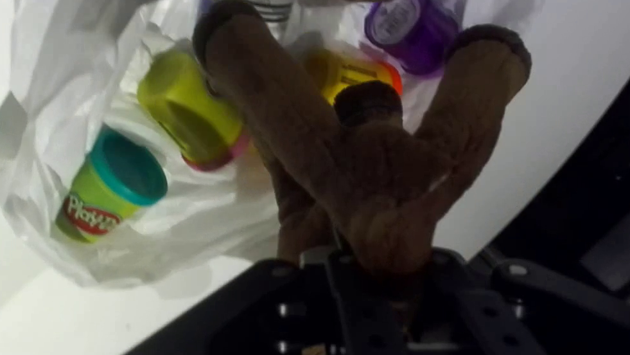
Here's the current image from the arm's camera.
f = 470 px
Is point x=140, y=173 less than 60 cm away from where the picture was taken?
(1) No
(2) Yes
(2) Yes
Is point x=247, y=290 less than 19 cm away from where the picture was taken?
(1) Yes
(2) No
(1) Yes
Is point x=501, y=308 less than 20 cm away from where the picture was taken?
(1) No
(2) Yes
(2) Yes
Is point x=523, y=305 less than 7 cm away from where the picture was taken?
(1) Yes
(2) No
(2) No
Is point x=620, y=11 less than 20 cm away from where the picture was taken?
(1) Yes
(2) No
(2) No
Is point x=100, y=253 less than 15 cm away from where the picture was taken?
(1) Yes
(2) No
(2) No
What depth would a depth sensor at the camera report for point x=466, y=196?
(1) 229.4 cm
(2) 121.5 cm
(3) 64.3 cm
(3) 64.3 cm
